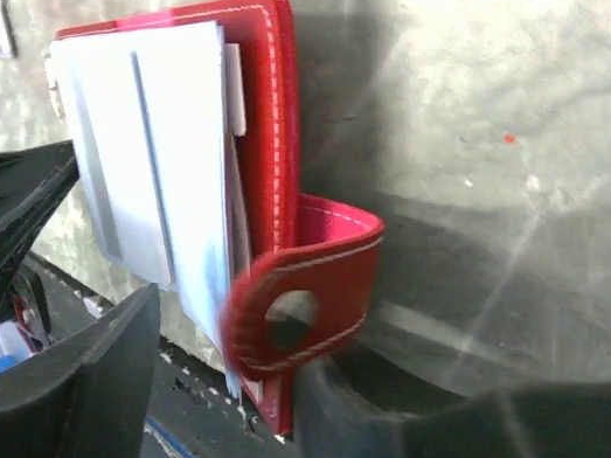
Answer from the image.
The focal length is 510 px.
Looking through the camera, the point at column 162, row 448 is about 28 cm away.
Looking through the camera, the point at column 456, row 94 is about 10 cm away.
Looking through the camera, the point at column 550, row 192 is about 9 cm away.
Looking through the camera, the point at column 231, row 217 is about 12 cm away.
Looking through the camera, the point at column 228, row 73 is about 10 cm away.
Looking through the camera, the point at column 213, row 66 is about 10 cm away.
